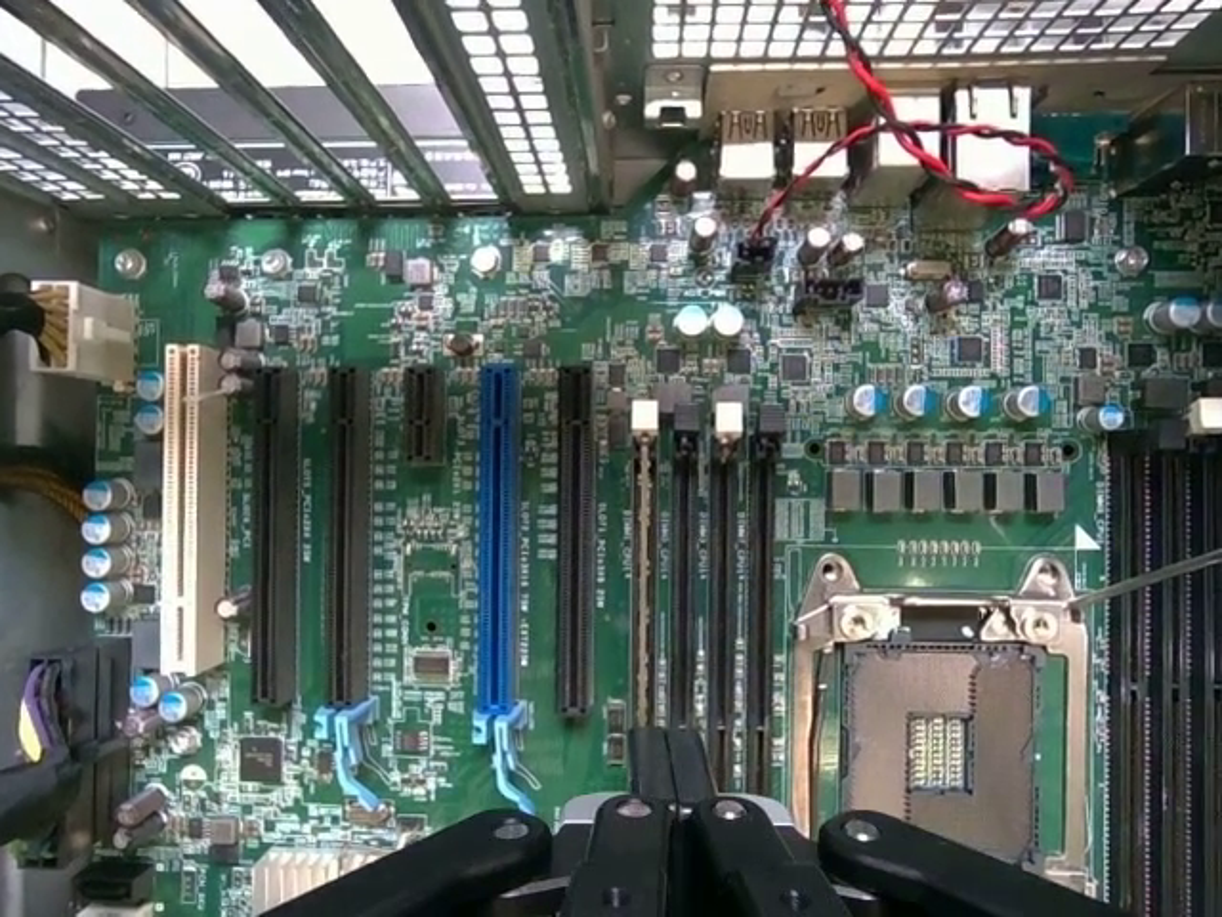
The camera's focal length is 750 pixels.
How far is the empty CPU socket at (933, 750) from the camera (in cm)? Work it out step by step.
True size ≈ 4.8 cm
Endpoints: (849, 749), (1032, 753)
Size in pixels = √((1032 − 849)² + (753 − 749)²) = 183 px
Distance = focal length × true size ÷ size in pixels = 750 × 4.8 ÷ 183 = 19.7 cm
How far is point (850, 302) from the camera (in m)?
0.19
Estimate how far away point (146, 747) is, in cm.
20.6
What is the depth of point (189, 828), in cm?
20.5
